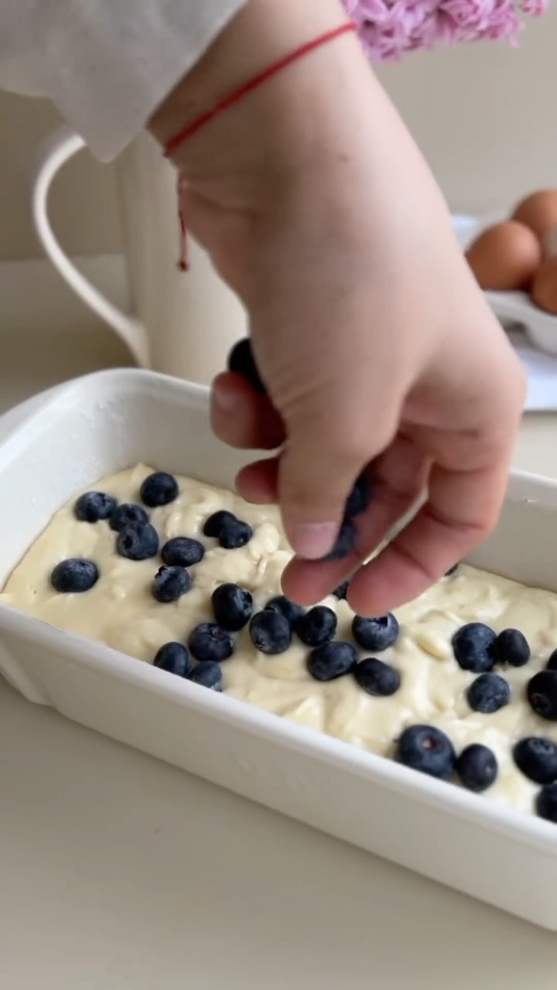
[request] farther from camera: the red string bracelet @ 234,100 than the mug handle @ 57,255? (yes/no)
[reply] no
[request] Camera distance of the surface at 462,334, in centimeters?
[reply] It's about 38.4 centimeters away.
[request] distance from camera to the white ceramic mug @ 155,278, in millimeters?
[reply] It's about 648 millimeters away.
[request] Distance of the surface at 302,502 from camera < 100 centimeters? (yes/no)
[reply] yes
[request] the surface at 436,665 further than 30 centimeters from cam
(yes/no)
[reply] yes
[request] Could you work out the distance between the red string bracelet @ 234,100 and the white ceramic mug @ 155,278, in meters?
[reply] Estimated: 0.284 meters.
